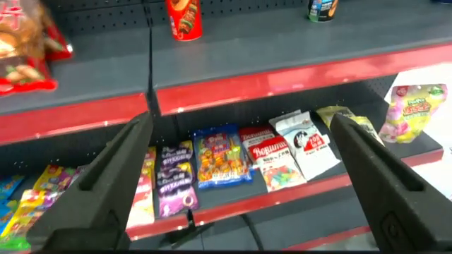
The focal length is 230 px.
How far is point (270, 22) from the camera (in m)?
0.52
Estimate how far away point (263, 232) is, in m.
0.93
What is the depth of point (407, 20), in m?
0.49
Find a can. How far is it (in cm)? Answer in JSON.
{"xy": [318, 14], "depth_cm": 50.5}
